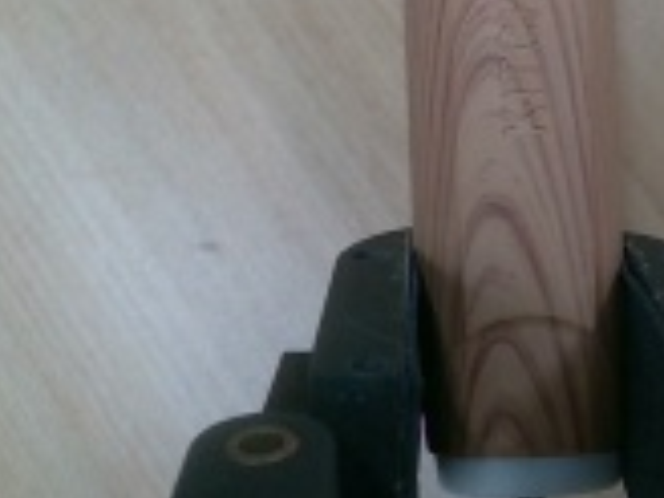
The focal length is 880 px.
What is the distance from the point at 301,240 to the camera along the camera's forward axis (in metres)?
0.126

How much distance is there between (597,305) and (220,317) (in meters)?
0.061

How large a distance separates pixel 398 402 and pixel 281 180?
0.057 m

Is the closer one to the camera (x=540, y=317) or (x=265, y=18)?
(x=540, y=317)

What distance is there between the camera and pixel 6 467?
14.7 centimetres

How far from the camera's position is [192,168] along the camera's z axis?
133 mm

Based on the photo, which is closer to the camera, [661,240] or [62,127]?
[661,240]

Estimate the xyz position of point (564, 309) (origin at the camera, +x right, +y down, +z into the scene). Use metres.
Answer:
(0.024, 0.006, 0.087)

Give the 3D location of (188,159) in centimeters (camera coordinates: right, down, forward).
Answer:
(-2.0, -1.3, 13.3)

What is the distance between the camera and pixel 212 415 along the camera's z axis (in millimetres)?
132

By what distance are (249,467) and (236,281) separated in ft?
0.200

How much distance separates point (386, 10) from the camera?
120mm

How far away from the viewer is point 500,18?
0.087 meters

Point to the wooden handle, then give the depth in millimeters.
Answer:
(512,99), 87 millimeters

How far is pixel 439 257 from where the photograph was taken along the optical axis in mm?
92

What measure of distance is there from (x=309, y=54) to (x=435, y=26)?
0.120ft

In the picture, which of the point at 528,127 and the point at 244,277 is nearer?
the point at 528,127

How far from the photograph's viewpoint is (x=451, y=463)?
0.299 feet
